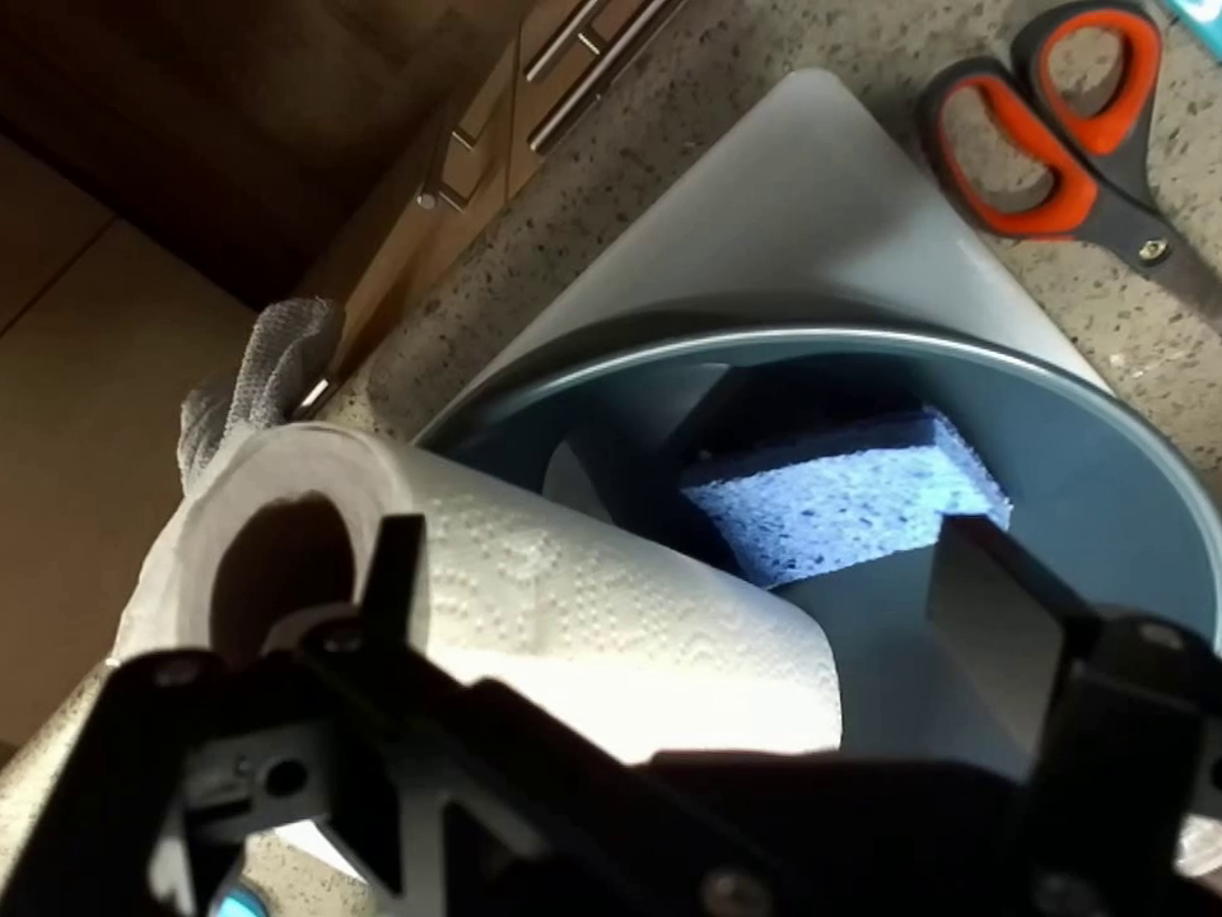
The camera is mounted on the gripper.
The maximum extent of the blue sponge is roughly 0.10 metres.
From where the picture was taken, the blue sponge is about 0.36 metres away.
